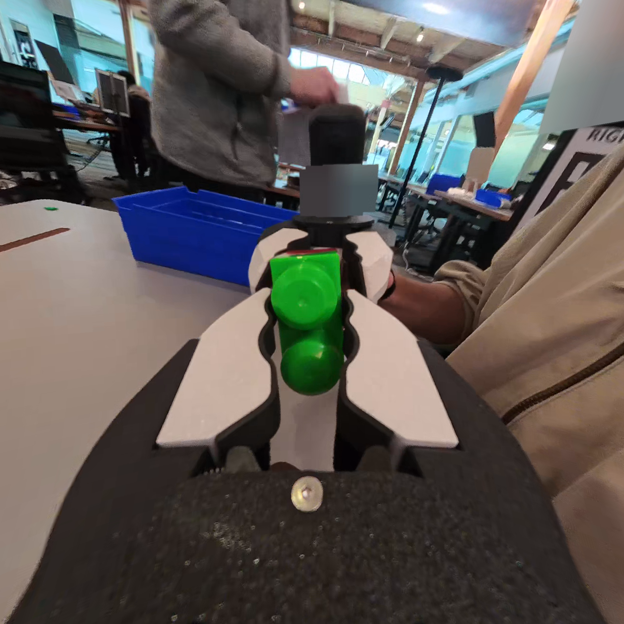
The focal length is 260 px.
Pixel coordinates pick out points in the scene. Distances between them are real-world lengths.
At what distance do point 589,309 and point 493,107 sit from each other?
6489 mm

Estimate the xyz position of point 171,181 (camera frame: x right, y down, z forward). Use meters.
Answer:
(-0.515, -0.476, 0.958)

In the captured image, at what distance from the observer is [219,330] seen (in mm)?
97

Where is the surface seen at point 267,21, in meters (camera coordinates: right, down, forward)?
(-0.111, -0.722, 0.650)

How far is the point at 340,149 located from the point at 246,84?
2.067 feet

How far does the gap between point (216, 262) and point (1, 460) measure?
1.072ft

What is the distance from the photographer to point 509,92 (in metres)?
3.220

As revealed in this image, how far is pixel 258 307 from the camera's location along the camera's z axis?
0.361 feet

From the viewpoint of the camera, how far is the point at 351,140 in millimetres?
208

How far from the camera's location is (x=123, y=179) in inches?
139.41

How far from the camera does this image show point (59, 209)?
0.595m

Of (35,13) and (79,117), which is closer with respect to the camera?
(79,117)

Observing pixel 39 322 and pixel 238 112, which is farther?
pixel 238 112

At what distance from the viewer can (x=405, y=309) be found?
364 millimetres

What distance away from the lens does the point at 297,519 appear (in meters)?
0.046

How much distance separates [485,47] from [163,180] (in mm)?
6413

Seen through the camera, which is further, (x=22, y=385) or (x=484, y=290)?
(x=484, y=290)
